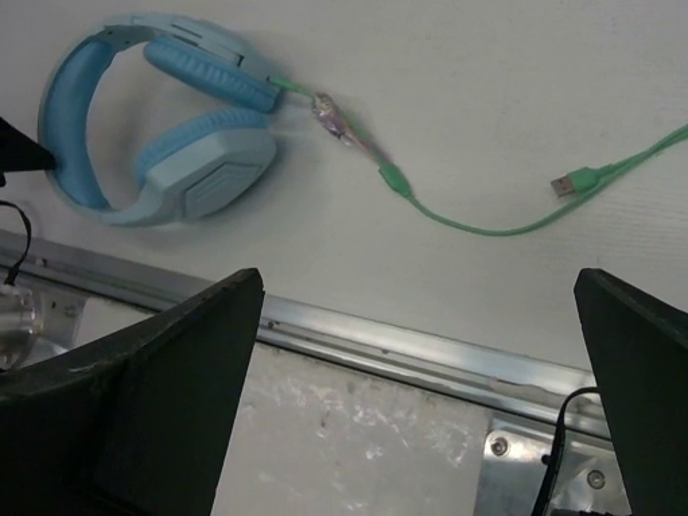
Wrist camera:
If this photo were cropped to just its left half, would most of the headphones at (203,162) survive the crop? yes
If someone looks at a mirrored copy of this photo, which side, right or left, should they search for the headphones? right
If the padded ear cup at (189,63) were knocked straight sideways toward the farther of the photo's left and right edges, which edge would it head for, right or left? right
